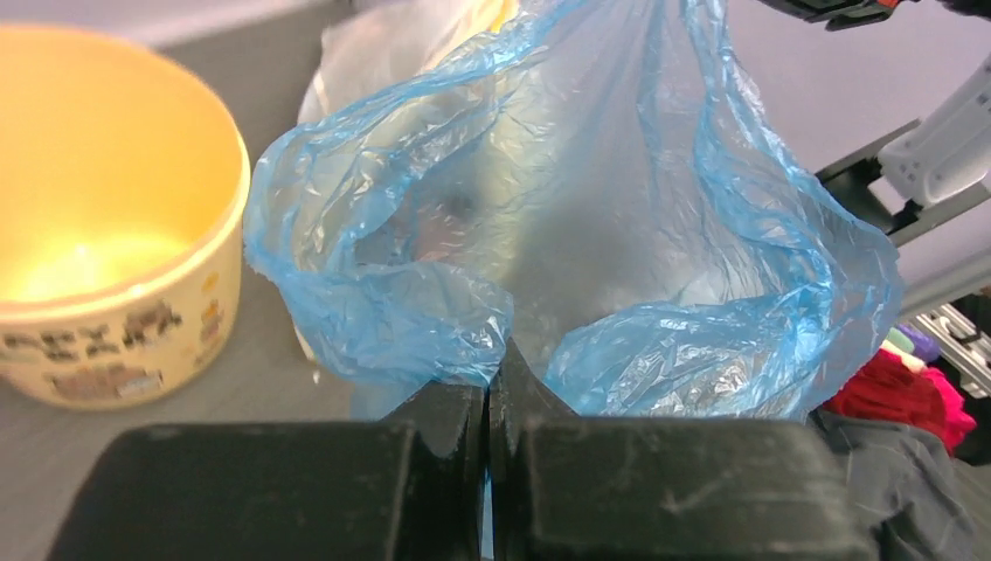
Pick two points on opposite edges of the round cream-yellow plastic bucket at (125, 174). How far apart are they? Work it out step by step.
Real size ≈ 30.5 cm
Edge pixels: (125, 42), (125, 406)
Size in pixels = 406 - 42 = 364 px
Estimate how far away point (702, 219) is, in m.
0.214
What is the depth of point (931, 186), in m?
0.402
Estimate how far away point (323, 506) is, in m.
0.030
